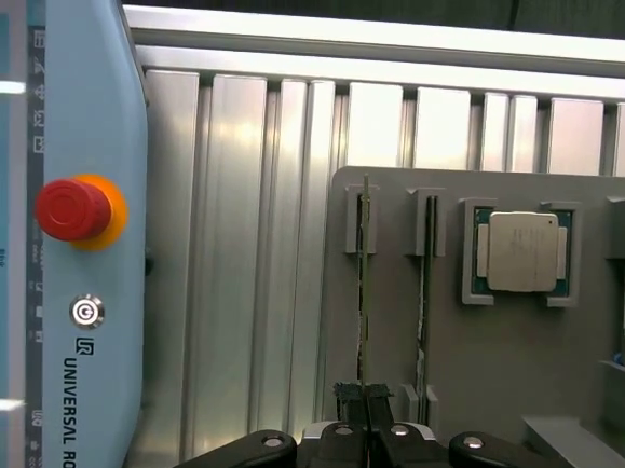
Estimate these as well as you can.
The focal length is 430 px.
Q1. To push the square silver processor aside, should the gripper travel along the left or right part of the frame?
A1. Right.

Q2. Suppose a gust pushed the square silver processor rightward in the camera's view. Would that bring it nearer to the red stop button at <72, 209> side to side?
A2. No.

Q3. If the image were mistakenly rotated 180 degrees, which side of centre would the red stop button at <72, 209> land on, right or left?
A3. Right.

